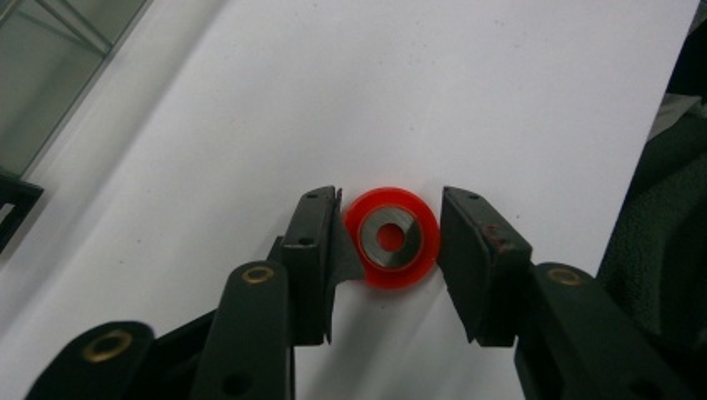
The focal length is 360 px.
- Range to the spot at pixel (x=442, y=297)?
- roughly 10.8 cm
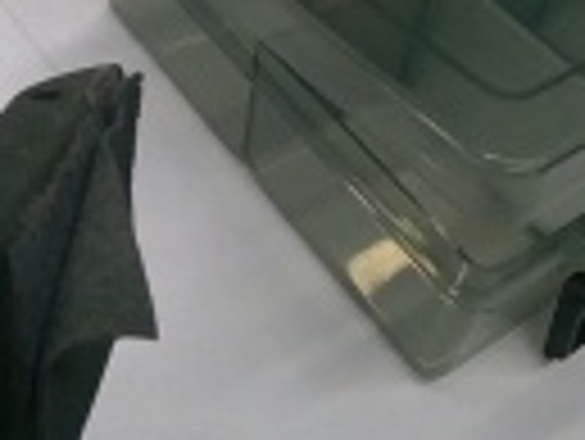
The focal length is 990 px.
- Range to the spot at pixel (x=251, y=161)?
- roughly 21.6 cm
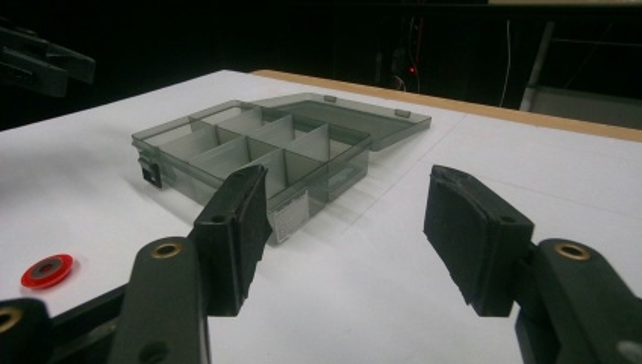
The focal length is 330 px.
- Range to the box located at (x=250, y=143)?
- roughly 30.3 cm
